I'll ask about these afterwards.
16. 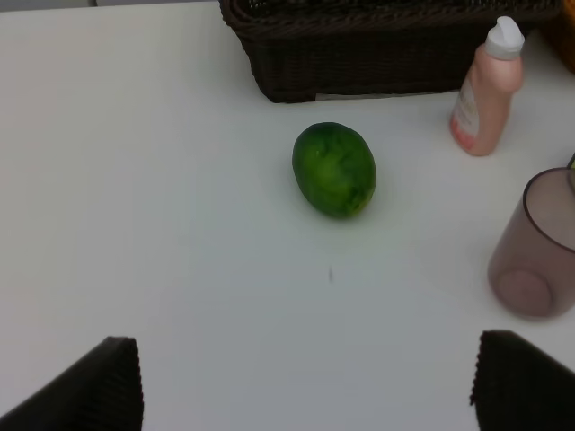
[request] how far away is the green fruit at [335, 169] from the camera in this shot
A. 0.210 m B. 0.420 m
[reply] B
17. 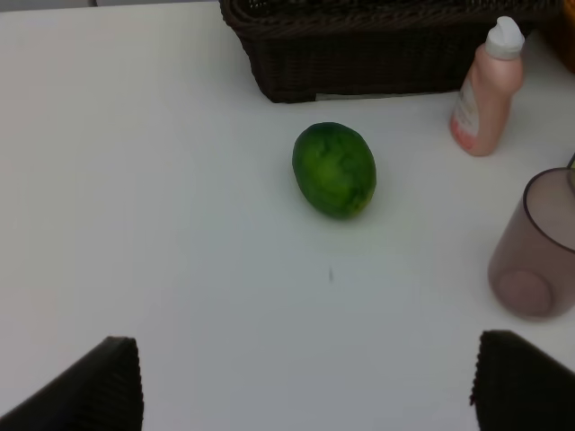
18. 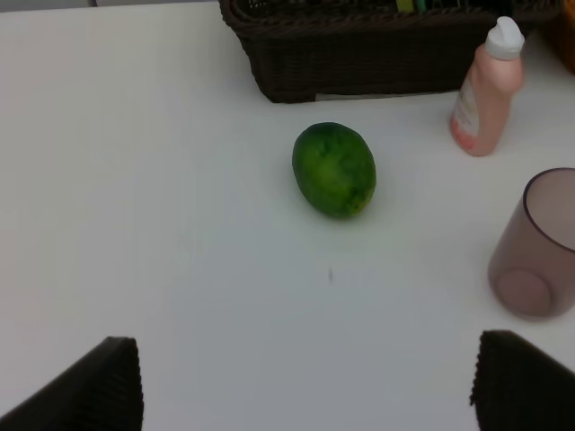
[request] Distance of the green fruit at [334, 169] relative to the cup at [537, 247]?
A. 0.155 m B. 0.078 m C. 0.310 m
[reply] A
